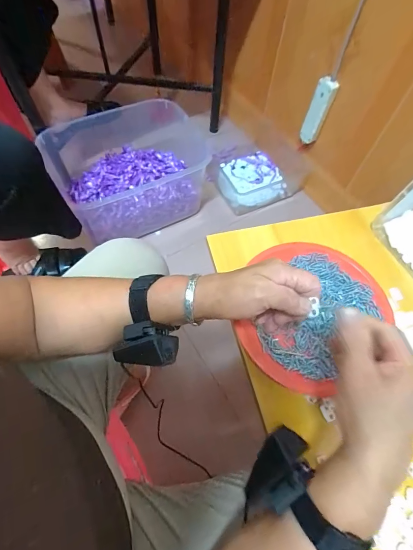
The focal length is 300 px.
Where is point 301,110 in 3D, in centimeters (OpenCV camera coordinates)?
(38.6, -66.6, 120.7)

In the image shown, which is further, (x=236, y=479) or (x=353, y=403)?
(x=236, y=479)

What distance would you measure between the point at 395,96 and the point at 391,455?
0.880 m

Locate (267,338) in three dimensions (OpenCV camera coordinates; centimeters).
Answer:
(7.5, 7.8, 36.5)

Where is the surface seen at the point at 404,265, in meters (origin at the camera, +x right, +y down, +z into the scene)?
(0.284, -0.014, 0.428)

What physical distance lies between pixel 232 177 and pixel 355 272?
2.834 feet

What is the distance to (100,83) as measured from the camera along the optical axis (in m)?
1.189

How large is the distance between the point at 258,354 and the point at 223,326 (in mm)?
570

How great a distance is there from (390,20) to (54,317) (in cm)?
88.9

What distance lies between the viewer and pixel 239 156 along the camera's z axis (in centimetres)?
126.3

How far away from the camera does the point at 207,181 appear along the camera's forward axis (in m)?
1.154

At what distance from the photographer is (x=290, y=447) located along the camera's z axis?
0.795ft

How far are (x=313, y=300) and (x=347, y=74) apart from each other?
33.15 inches

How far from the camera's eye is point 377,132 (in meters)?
0.879

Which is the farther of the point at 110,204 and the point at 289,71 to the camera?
the point at 289,71

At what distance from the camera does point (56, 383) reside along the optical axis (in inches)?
14.96

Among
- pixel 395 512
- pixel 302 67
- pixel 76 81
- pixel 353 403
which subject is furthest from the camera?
pixel 76 81

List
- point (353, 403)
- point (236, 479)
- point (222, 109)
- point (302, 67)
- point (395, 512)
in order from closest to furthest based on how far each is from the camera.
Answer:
point (353, 403), point (395, 512), point (236, 479), point (302, 67), point (222, 109)

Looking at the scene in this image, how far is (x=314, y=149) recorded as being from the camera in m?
1.084

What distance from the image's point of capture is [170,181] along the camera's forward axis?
0.999 meters

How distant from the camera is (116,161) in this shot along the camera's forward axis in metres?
1.003

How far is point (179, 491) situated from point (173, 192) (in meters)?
0.846

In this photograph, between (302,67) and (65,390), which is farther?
(302,67)
